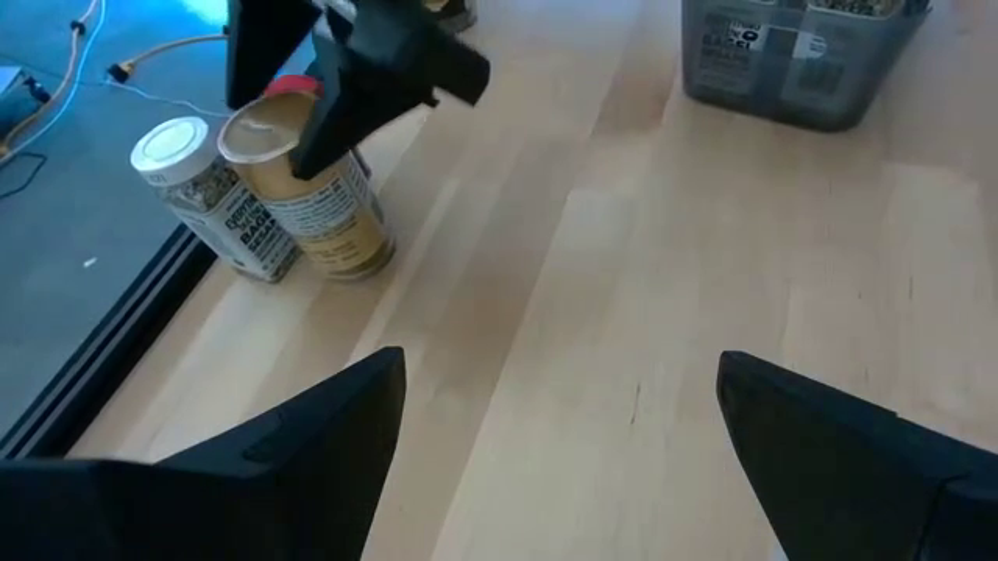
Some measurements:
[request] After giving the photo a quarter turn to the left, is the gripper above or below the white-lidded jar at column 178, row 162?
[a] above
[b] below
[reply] a
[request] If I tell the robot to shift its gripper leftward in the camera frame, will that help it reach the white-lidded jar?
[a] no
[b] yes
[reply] b
